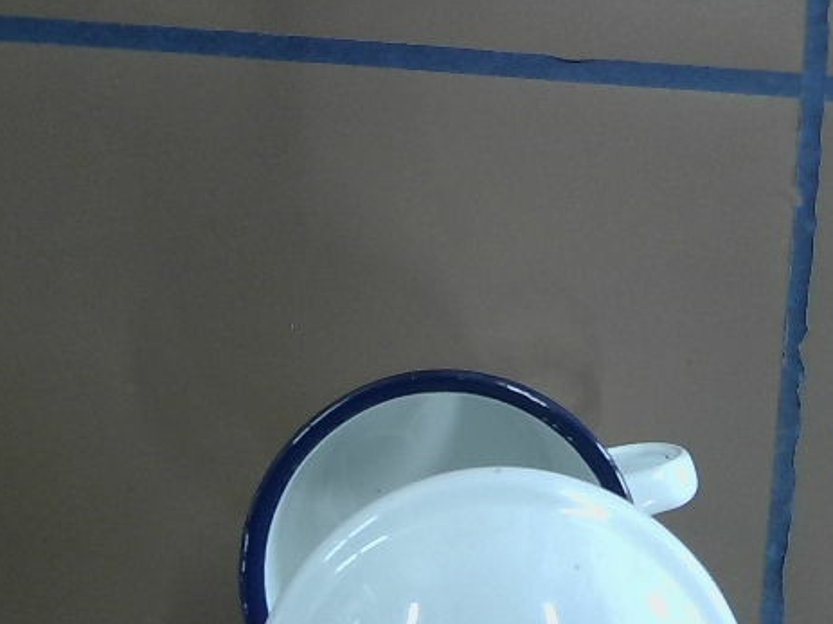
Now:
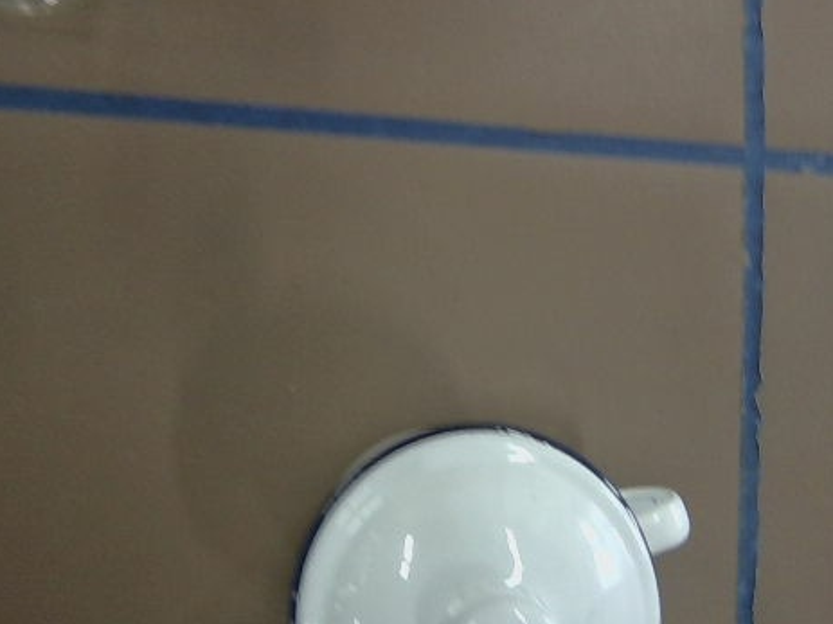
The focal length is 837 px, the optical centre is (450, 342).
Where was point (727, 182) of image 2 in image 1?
[780, 113]
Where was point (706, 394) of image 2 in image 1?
[742, 344]
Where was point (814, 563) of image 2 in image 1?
out of view
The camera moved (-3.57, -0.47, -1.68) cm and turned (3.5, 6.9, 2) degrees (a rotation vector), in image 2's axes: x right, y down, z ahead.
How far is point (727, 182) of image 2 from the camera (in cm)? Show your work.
In image 1: (780, 113)
Lens distortion: small
With the camera's turn undone = (780, 113) rotated by (-3.5, -6.9, -2) degrees = (658, 166)
Parallax in x = 658 - 727 = -69 px
Pixels from centre = 658 - 450 = 208 px
Depth = (focal length * move right - pixels from centre * move ahead) / parallax = (837 * (-3.57) - 208 * (-1.68)) / (-69) = (-2988.09 - (-349.44)) / (-69) = -2638.65 / (-69) = 38.2 cm
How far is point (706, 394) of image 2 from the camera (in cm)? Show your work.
In image 1: (742, 344)
Lens distortion: small
With the camera's turn undone = (742, 344) rotated by (-3.5, -6.9, -2) degrees = (634, 386)
Parallax in x = 634 - 706 = -72 px
Pixels from centre = 634 - 450 = 184 px
Depth = (focal length * move right - pixels from centre * move ahead) / parallax = (837 * (-3.57) - 184 * (-1.68)) / (-72) = (-2988.09 - (-309.12)) / (-72) = -2678.97 / (-72) = 37.2 cm
